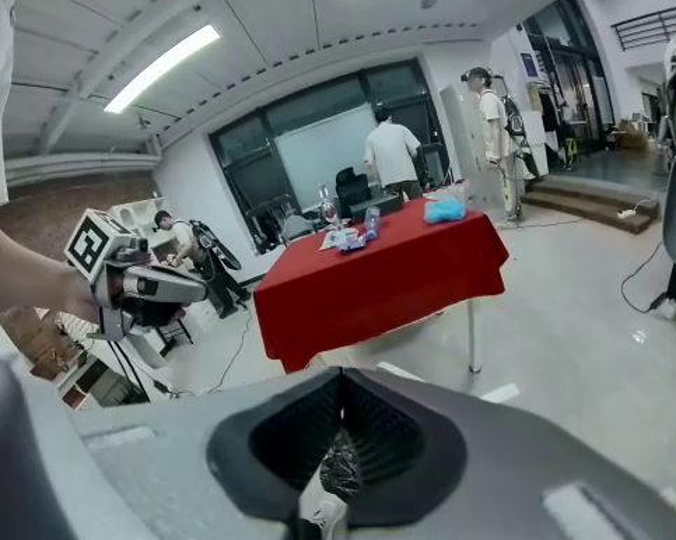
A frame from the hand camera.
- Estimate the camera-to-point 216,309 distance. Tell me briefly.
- 8.7 feet or so.
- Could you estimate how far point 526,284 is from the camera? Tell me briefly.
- It's roughly 3.9 feet from the lens.
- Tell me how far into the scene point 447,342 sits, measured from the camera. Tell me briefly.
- 3.7 feet from the camera.
